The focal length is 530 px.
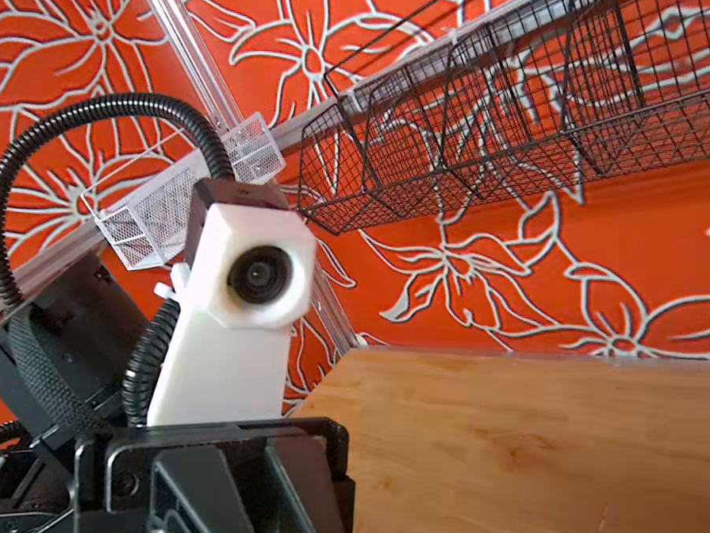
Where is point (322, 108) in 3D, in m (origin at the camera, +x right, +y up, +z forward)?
(-0.049, 0.197, 0.760)

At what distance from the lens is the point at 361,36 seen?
0.688 meters

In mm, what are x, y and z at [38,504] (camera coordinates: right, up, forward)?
(-155, -108, 235)

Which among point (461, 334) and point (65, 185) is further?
point (461, 334)

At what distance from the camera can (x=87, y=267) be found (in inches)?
9.10

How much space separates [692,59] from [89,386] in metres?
0.525

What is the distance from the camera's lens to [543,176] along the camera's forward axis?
0.644 meters

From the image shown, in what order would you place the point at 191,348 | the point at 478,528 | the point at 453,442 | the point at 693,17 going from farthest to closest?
the point at 453,442 > the point at 478,528 > the point at 693,17 > the point at 191,348

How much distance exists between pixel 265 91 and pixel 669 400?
0.653 meters

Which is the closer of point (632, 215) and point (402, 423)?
point (632, 215)

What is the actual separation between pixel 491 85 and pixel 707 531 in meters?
0.436

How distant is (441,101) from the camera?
0.653 m

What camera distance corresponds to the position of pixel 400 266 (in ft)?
2.866

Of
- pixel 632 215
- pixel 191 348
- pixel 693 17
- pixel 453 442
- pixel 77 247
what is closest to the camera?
pixel 191 348

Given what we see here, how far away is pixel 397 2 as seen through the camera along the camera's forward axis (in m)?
0.638

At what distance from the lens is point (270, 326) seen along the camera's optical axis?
0.177m

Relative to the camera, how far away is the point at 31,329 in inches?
7.91

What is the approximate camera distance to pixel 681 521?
1.521 ft

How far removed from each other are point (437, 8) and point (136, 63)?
1.577ft

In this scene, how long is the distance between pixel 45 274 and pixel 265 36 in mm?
435

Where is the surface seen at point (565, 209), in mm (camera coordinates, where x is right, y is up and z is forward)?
(237, 57, 653)

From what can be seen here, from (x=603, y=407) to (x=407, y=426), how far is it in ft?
0.811
